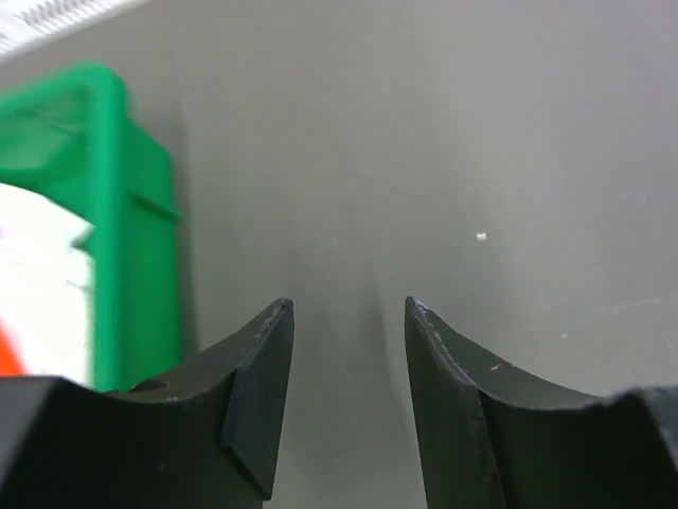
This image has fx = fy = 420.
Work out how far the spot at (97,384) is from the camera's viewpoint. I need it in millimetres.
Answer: 150 mm.
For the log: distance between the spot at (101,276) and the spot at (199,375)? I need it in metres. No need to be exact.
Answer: 0.11 m.
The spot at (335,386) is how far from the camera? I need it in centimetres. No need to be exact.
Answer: 19 cm.
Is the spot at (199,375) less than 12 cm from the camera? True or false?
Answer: True.
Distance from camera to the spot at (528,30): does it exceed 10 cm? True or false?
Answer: True.
